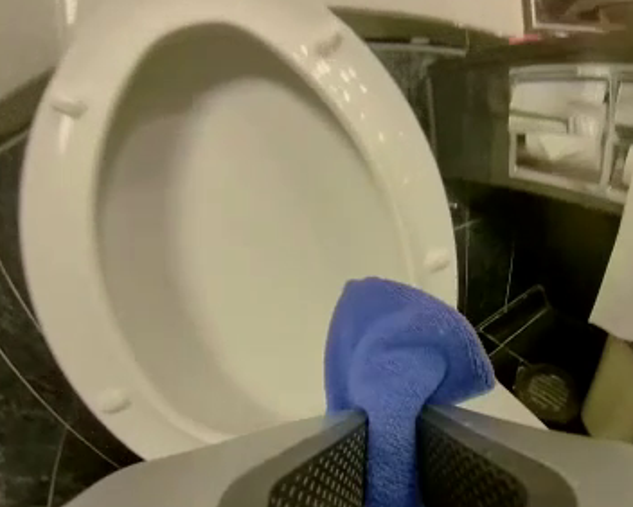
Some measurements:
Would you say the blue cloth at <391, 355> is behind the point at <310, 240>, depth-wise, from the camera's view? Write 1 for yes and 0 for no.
0
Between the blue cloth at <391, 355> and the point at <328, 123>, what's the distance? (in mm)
Close to 201 mm.
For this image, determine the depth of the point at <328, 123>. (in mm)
Maybe 225 mm.
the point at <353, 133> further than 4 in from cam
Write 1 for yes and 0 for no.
1
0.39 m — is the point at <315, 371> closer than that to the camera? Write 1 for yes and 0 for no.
1
